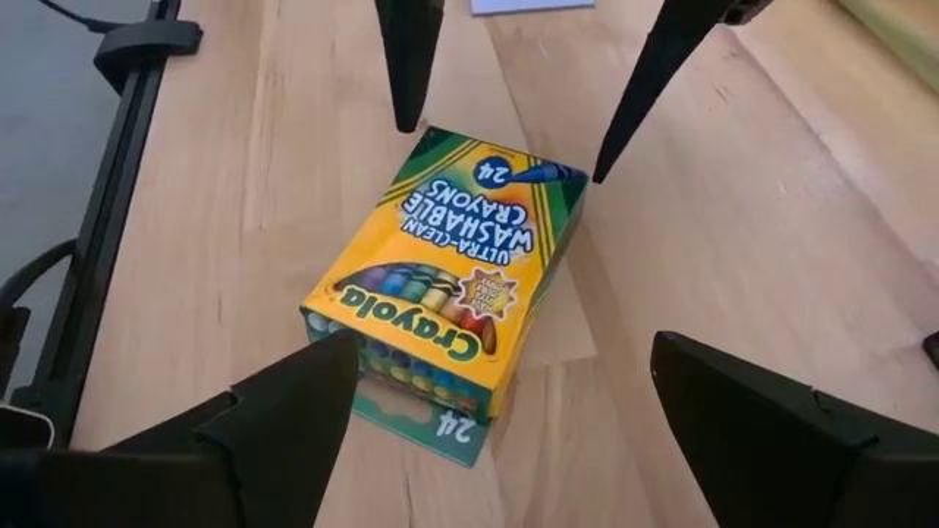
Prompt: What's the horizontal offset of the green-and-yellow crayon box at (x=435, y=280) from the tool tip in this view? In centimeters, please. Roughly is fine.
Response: left: 2

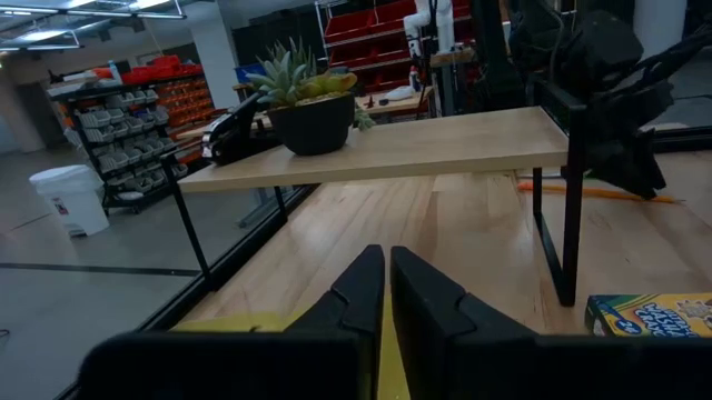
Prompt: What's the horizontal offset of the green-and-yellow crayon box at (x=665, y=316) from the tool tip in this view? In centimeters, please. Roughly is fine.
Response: right: 23

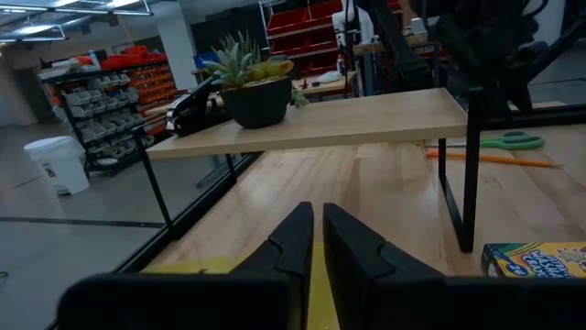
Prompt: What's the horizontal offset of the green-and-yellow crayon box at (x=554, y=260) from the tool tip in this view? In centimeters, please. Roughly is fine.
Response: right: 23

